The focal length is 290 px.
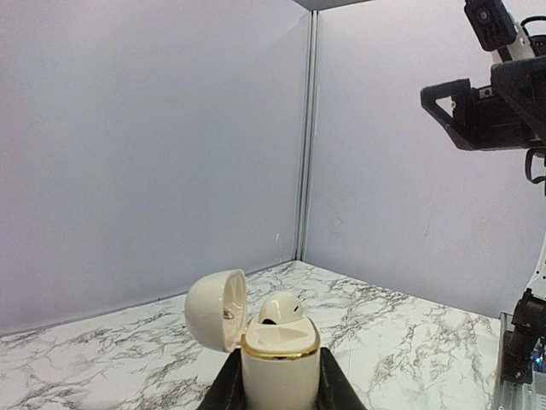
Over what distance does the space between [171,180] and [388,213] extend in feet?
2.040

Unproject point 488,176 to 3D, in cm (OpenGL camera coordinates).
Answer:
(55.2, 8.9, -61.5)

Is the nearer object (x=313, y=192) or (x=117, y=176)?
(x=117, y=176)

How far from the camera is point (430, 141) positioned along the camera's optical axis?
718 mm

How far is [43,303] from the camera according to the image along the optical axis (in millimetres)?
448

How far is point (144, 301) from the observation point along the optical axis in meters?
0.624

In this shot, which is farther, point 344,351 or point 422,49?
point 422,49

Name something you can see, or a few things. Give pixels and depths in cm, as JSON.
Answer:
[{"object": "charging case", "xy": [280, 363], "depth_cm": 6.7}]

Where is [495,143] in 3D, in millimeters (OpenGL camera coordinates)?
(190, 59, -199)

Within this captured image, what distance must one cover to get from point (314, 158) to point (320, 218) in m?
0.212

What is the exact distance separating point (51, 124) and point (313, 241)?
0.876m

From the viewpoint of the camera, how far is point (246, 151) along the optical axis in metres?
0.817

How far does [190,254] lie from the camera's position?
727mm

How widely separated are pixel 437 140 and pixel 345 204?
364mm

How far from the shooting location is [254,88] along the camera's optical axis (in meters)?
0.798

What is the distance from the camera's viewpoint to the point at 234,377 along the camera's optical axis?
71mm

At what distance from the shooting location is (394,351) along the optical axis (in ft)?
1.600

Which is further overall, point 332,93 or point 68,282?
point 332,93
